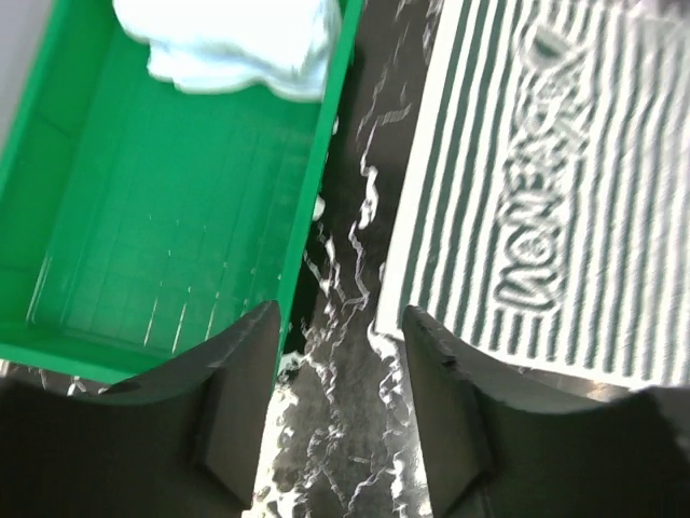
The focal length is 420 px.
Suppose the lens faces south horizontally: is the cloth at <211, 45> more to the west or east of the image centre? east
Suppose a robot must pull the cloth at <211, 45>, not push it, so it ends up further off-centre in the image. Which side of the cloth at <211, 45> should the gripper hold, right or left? left
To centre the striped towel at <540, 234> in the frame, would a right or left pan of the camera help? right
